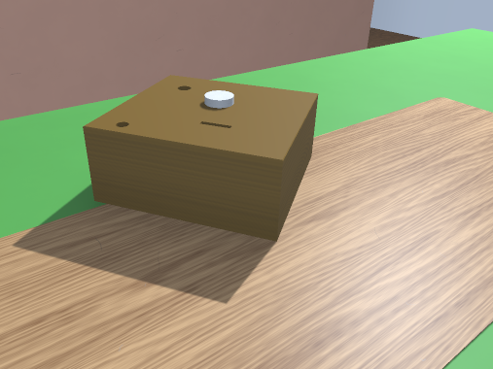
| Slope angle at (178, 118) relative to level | 0° |
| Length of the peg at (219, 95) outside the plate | 0.6 centimetres |
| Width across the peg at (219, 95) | 2.3 centimetres |
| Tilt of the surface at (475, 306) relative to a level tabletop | 0° |
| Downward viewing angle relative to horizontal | 31° |
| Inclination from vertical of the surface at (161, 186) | 0° |
